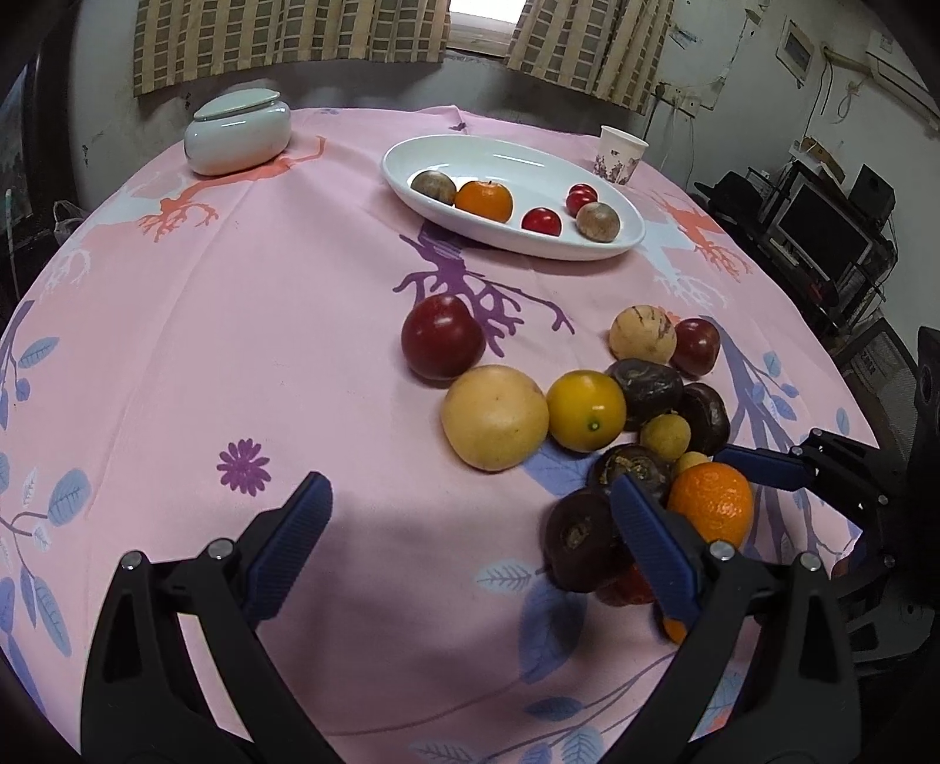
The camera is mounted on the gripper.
### Suppose the planner mirrors the frame horizontally. Which side, left or right, holds the paper cup?
left

### Would the NumPy slice img[:, img.shape[1] // 2:] include the paper cup?
yes

### Is it correct to say that the paper cup sits farther from the camera than the pale yellow fruit @ column 494, row 412?
yes

